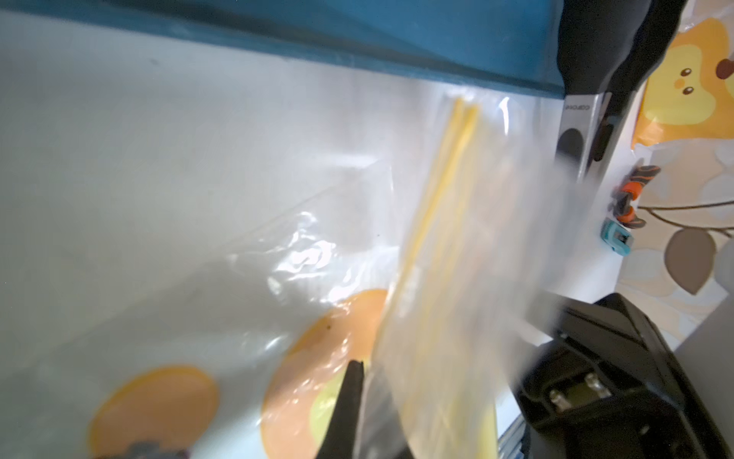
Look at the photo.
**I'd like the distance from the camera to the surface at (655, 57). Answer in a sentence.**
The surface at (655, 57) has a depth from the camera of 16.5 cm.

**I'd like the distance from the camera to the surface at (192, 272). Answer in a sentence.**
The surface at (192, 272) has a depth from the camera of 6.8 cm.

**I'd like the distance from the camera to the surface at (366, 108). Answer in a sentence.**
The surface at (366, 108) has a depth from the camera of 8.5 cm.

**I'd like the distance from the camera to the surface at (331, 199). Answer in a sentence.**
The surface at (331, 199) has a depth from the camera of 8.6 cm.

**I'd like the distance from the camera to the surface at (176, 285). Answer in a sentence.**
The surface at (176, 285) has a depth from the camera of 6.6 cm.

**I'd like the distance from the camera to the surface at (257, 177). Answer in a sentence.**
The surface at (257, 177) has a depth from the camera of 7.1 cm.

